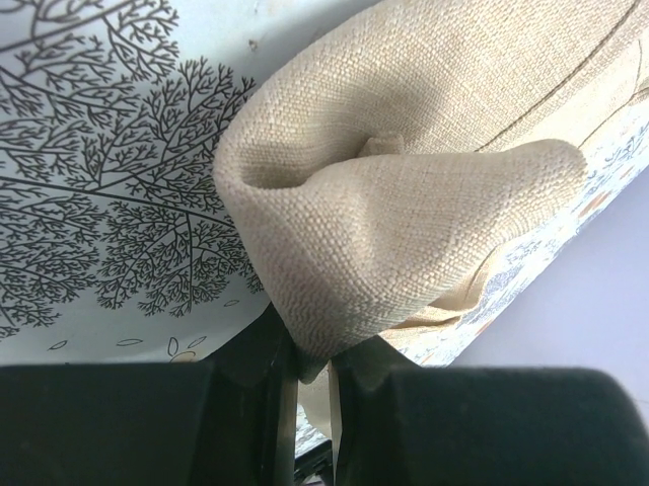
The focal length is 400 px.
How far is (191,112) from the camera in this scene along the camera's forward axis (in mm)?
78

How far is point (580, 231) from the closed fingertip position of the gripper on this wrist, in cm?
56.4

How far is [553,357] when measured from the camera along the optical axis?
596 millimetres

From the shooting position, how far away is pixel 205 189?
0.09 meters

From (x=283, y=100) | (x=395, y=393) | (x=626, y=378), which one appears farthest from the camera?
(x=626, y=378)

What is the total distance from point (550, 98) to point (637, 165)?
16.51 inches

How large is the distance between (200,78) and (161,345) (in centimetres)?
8.6

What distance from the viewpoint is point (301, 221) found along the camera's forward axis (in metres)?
0.08

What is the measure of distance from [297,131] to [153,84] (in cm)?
3.1

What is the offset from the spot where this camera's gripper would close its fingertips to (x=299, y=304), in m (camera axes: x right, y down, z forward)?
(-0.003, -0.005, -0.059)

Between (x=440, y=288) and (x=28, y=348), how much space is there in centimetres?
9.7

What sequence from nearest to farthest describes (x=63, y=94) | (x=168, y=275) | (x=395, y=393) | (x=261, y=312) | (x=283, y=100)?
(x=395, y=393)
(x=63, y=94)
(x=283, y=100)
(x=168, y=275)
(x=261, y=312)

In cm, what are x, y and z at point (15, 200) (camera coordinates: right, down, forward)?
(-5.3, -0.8, 6.9)

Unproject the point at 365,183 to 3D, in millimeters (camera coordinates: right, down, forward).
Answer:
(11, -14, 91)

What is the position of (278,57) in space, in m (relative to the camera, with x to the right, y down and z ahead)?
(-0.008, -0.039, 0.082)

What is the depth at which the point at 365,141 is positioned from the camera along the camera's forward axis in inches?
4.15

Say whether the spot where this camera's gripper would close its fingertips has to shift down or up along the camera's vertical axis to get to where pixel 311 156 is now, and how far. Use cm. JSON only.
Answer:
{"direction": "up", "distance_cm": 4.0}

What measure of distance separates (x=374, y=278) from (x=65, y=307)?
72 millimetres

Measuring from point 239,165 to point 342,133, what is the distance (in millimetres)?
28

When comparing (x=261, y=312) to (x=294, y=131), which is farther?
(x=261, y=312)

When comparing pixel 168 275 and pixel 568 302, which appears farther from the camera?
pixel 568 302

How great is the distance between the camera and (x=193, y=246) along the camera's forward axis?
104 mm

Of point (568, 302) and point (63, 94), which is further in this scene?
point (568, 302)

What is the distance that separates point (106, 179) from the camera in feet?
0.25

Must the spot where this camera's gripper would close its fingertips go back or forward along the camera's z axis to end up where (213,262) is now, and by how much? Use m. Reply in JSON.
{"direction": "back", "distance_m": 0.036}

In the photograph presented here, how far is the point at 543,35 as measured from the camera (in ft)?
0.35

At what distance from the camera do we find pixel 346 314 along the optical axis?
0.286ft
